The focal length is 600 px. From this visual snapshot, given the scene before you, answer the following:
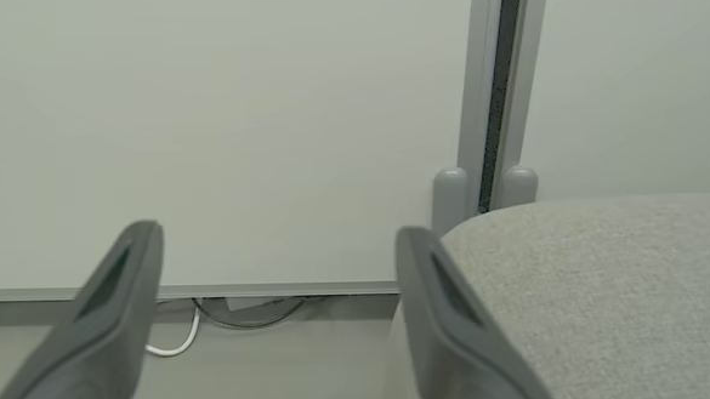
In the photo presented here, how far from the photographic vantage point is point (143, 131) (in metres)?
0.665

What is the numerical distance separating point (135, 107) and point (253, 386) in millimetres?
367

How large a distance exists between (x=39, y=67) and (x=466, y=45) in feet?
1.521

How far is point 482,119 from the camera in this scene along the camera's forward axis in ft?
2.262

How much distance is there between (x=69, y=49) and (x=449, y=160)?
0.443 metres

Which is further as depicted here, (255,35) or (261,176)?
(261,176)

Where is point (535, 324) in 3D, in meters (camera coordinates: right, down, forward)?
(0.089, 0.063, 0.309)

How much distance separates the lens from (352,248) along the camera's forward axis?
2.488 ft

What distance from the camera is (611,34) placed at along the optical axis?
0.645 m

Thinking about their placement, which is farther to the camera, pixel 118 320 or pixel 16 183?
pixel 16 183

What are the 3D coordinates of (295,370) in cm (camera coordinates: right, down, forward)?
(-7.8, 21.9, 75.1)

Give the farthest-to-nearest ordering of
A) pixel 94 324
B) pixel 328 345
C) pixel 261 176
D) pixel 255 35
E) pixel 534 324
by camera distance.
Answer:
pixel 328 345 > pixel 261 176 > pixel 255 35 > pixel 534 324 > pixel 94 324

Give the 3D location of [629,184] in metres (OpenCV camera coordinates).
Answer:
(0.317, -0.017, 0.733)

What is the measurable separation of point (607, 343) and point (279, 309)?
613mm

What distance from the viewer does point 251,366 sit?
2.467 feet

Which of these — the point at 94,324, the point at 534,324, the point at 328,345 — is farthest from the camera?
the point at 328,345

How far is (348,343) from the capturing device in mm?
798

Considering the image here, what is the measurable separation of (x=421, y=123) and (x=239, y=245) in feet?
0.890

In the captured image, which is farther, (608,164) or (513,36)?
(608,164)

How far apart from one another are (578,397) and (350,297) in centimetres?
63.0

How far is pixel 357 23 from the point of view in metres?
0.625

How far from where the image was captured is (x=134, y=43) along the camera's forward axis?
615 millimetres

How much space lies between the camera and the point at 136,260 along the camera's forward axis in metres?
0.091
